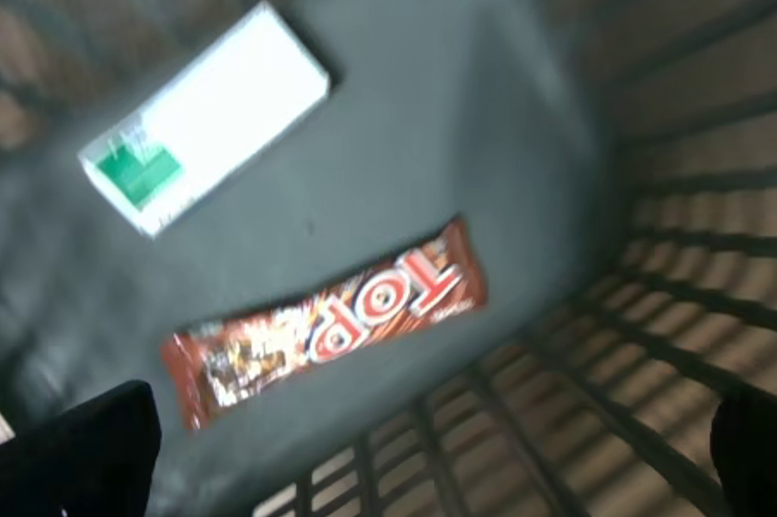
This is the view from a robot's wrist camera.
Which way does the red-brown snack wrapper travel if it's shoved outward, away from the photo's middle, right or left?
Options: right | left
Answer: left
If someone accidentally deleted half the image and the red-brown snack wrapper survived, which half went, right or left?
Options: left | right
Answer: right
